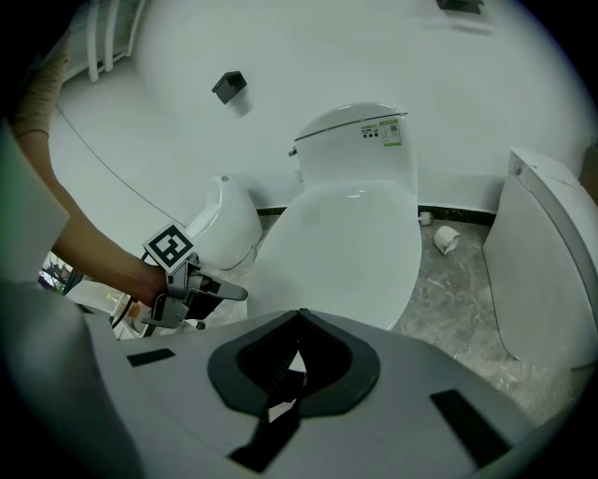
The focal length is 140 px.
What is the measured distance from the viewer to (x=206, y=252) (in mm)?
895

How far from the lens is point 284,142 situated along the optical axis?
30.06 inches

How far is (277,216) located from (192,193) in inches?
39.59

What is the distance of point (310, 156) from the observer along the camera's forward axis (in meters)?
0.45

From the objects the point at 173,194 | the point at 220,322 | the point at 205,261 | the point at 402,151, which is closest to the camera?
the point at 402,151

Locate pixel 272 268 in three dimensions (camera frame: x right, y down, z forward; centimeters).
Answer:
(-6.3, 6.4, 31.5)

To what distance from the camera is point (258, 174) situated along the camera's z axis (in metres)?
1.07

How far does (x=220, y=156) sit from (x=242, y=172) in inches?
10.68

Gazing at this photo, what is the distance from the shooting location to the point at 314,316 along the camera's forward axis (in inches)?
3.69

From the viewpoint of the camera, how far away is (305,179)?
1.681ft

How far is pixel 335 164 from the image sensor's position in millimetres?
423

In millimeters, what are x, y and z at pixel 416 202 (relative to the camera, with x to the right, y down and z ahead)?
(325, -105, 324)

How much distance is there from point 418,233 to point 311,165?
397 mm

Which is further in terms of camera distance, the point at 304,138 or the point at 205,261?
the point at 205,261

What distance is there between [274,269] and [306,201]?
0.740 feet

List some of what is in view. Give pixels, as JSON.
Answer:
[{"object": "white ceramic toilet", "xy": [346, 243]}]

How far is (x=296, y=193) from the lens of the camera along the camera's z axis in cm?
105.6

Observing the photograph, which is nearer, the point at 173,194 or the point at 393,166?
the point at 393,166
